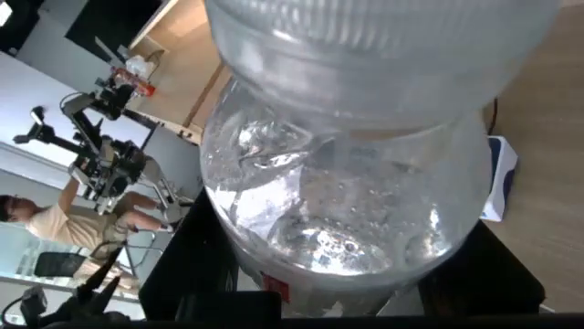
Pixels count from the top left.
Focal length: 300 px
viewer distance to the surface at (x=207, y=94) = 83.8 cm
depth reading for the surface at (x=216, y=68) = 81.4 cm
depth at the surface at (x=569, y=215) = 32.5 cm
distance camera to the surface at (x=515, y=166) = 38.3 cm
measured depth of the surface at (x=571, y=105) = 36.7 cm
